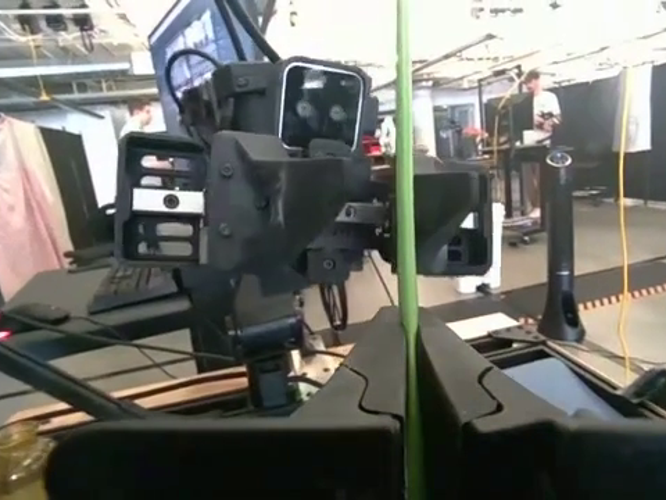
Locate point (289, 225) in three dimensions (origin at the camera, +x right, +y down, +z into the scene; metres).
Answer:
(-0.016, -0.009, 0.169)

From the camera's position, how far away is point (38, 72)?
15.202 ft

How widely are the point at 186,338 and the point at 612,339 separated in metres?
2.376

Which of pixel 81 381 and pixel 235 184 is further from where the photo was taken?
pixel 81 381

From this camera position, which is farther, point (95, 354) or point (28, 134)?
point (28, 134)

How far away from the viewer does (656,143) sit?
493.0 centimetres

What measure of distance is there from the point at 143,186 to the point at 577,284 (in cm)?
357.9

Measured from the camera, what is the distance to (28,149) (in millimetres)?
3646

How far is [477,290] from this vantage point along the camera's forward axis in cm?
333.5

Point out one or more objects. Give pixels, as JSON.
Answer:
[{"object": "thin green stem", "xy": [401, 165]}]

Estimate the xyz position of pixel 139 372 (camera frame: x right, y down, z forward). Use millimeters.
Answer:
(-335, 214, 796)

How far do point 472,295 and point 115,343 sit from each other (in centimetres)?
286.3

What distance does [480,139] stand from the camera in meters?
4.710

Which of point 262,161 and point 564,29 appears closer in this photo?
point 262,161

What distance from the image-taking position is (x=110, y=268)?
1.173m

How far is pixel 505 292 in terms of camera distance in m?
3.219

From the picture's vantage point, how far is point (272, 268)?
188 millimetres

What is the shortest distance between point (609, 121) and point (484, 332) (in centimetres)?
545.6
